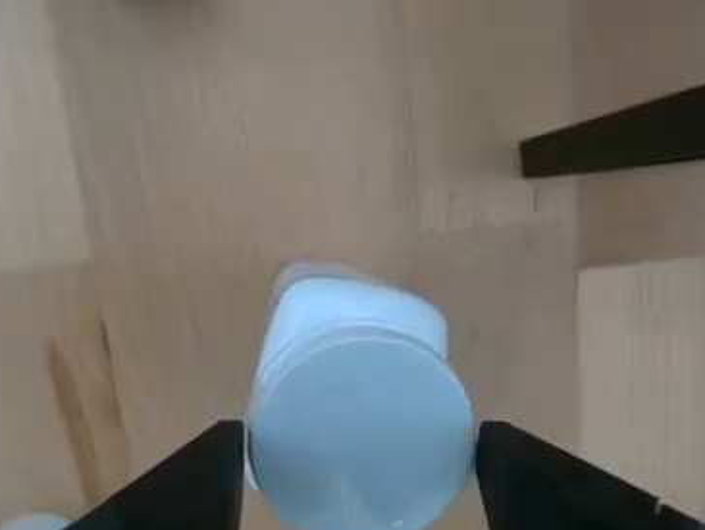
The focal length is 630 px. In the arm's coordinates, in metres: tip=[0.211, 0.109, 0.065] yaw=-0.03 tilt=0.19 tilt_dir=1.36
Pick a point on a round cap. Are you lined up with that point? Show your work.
Round cap: pixel (274, 450)
Where the gripper would land: (369, 449)
Error right in the image ≈ -0.016 m
Error up in the image ≈ 0.004 m
Image right, in the arm's axes = (cos(yaw), sin(yaw)) = (cos(-0.03), sin(-0.03)) = (1.000, -0.030)
Image up, in the arm's axes = (-sin(yaw), cos(yaw)) = (0.030, 1.000)
Move = error right * image right + error up * image up = -0.016 * (1.000, -0.030) + 0.004 * (0.030, 1.000) = (-0.016, 0.004) m
Goal = tip + move = (0.211, 0.109) + (-0.016, 0.004) = (0.195, 0.113) m
Distance to move = sqrt((-0.016)^2 + 0.004^2) = 0.016 m
Lined up (within 0.02 m)? 0.016 < 0.02, so yes
